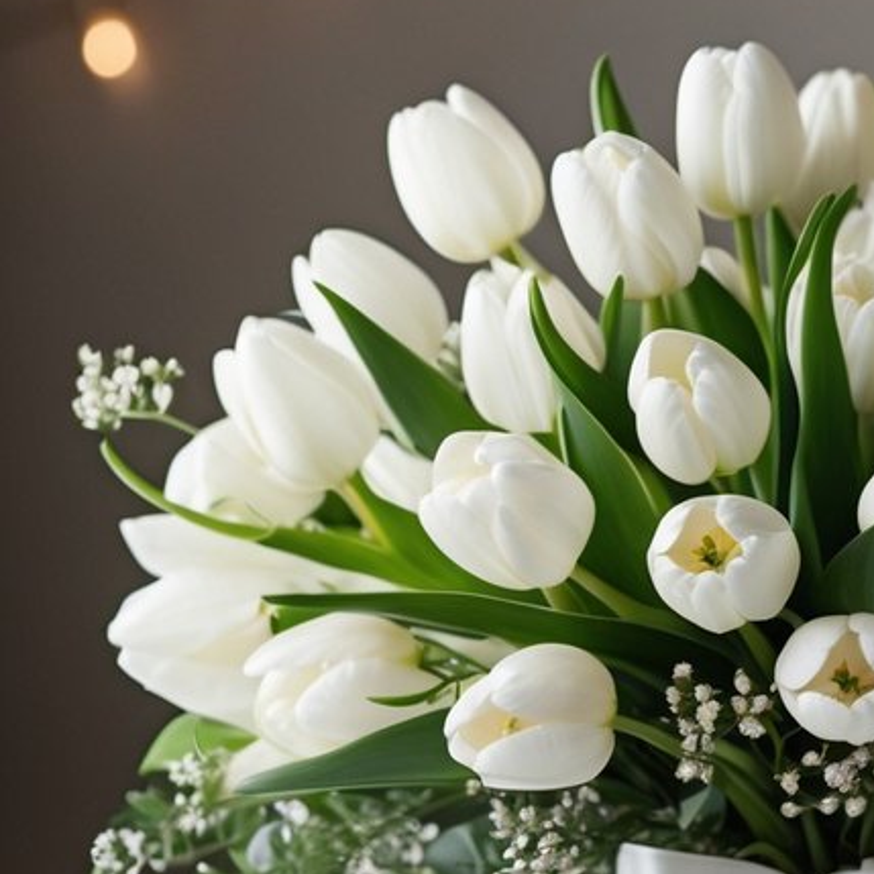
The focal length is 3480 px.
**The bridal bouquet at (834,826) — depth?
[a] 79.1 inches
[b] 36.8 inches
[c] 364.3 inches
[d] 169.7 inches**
b

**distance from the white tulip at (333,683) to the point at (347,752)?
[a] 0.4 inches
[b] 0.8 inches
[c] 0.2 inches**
b

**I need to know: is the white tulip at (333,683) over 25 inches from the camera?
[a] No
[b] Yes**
b

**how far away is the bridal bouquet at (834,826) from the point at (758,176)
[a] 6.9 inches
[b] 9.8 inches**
a

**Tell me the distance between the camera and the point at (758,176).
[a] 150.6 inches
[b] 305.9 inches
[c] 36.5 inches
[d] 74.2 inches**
c

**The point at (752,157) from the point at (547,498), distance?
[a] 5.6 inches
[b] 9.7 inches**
a

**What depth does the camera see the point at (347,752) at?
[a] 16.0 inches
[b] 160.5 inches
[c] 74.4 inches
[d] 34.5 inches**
d

